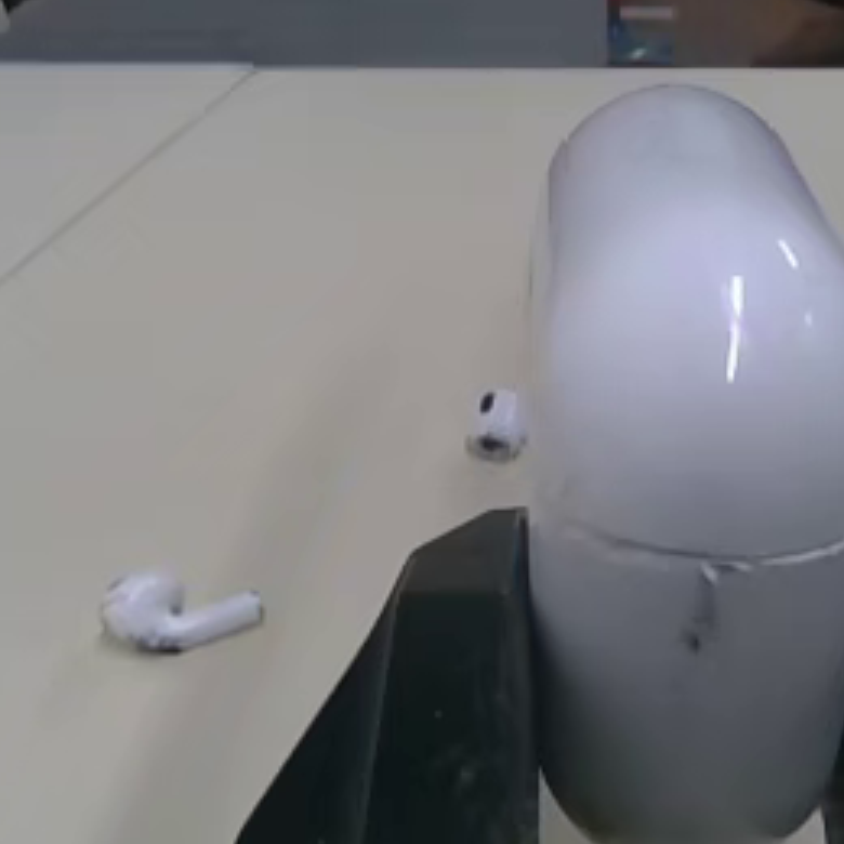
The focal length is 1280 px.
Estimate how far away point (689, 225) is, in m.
0.073
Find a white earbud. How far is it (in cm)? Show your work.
Location: (144, 605)
Edge pixels: (102, 611), (261, 611)
Size in pixels = 261 - 102 = 159 px
Real size ≈ 3.0 cm
Distance = focal length * real size / size in pixels = 1280 * 3.0 / 159 = 24.2 cm
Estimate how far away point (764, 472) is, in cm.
6.7
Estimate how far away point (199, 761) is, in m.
0.226
